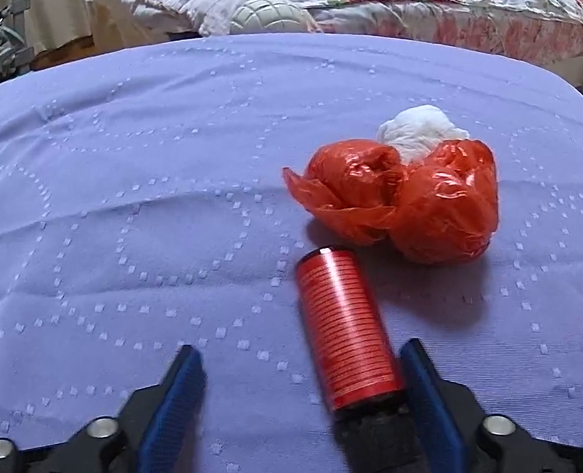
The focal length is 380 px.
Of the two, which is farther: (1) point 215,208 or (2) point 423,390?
(1) point 215,208

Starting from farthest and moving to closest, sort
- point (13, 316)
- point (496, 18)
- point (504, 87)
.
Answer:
point (496, 18) → point (504, 87) → point (13, 316)

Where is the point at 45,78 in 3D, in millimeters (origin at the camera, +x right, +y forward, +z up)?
(-245, 298, 161)

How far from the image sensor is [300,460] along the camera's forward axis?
0.10m

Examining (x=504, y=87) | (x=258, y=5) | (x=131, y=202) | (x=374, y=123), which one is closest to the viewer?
(x=131, y=202)

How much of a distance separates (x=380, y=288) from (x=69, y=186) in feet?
0.55

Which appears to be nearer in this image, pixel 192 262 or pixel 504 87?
pixel 192 262

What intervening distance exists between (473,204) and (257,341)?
3.36 inches

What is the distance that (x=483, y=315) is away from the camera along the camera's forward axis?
0.13 m

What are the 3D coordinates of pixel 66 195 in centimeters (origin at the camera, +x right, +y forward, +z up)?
(-12.1, 17.9, 2.3)

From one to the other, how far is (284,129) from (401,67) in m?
0.13

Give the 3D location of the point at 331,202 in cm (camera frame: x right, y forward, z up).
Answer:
(1.4, 12.9, 1.2)

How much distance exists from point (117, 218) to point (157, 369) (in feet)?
0.26

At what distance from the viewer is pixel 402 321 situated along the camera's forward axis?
0.427ft

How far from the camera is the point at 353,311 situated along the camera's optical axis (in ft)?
0.37

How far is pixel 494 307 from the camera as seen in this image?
0.13 metres

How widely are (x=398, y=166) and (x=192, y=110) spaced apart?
0.497 feet

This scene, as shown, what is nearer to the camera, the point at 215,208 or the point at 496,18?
the point at 215,208

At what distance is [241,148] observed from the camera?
197mm

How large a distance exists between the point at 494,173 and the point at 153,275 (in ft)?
0.45

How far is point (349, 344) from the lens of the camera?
106 mm

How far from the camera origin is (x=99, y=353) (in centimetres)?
12.3

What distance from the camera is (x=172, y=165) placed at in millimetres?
190
